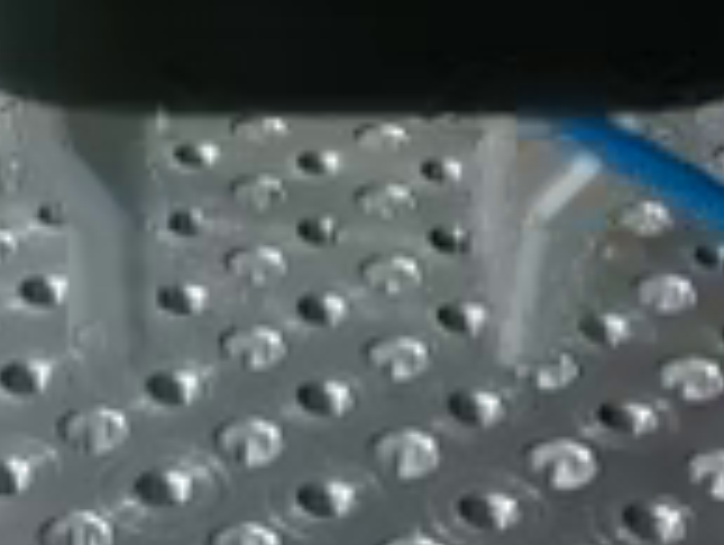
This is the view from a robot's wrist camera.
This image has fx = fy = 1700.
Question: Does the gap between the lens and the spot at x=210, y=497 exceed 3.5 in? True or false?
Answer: True

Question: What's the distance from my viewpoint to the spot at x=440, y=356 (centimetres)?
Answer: The depth is 23.7 cm.

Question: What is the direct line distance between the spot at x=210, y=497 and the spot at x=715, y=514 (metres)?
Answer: Best guess: 0.062 m.

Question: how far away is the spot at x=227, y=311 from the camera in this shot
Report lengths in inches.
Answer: Around 9.4 in.

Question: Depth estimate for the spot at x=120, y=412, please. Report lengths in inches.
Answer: Roughly 8.7 in.

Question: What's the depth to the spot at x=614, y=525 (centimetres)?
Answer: The camera is 21.3 cm from the spot at x=614, y=525.

